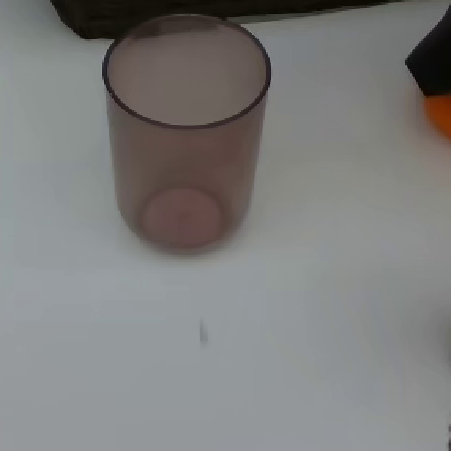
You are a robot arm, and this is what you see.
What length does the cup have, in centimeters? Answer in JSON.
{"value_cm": 11}

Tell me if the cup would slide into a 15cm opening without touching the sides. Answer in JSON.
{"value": true}

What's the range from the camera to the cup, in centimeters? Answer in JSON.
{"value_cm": 43}

